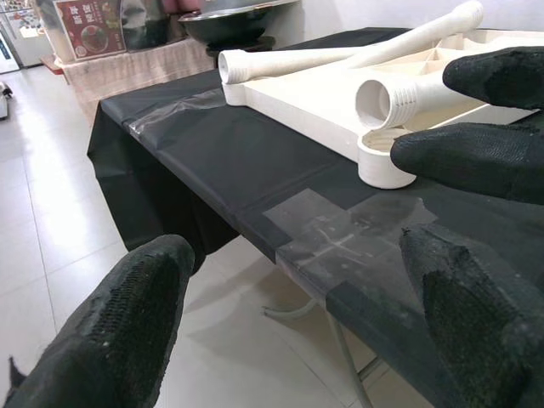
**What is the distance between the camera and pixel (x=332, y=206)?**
Estimated at 277 millimetres.

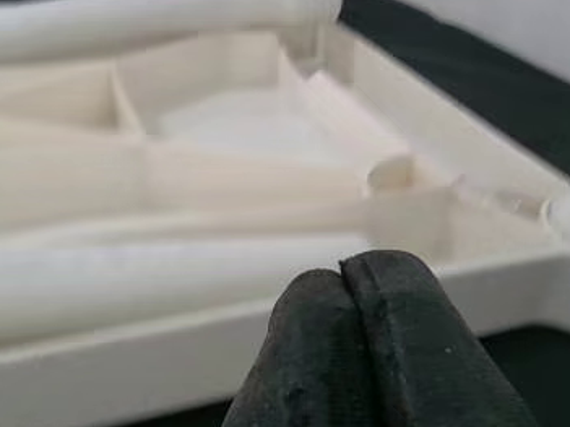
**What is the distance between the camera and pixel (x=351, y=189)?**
Estimated at 271 millimetres.

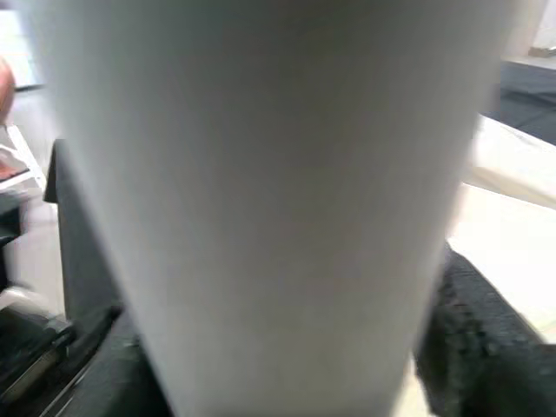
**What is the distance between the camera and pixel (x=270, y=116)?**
Estimated at 48 millimetres.

